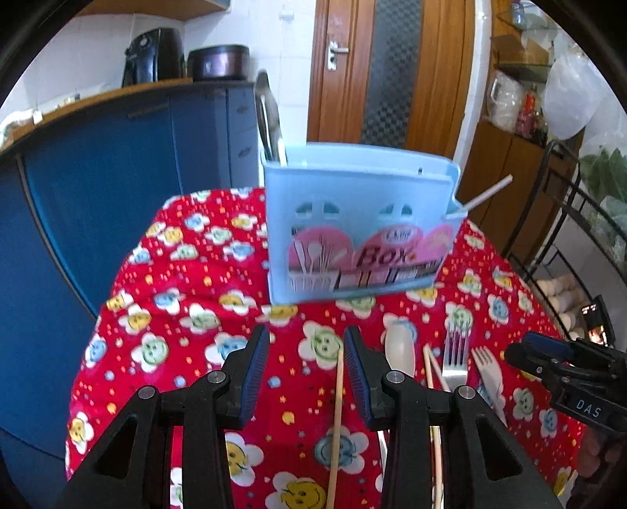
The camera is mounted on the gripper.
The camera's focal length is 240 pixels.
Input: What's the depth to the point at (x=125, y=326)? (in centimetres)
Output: 18.5
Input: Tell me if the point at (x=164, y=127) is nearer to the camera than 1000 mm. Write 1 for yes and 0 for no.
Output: 1
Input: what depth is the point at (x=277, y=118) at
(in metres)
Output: 0.167
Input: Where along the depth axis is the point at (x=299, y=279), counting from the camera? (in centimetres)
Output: 20.4
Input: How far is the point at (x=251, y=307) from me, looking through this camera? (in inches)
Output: 8.8
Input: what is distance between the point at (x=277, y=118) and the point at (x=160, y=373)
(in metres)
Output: 0.226
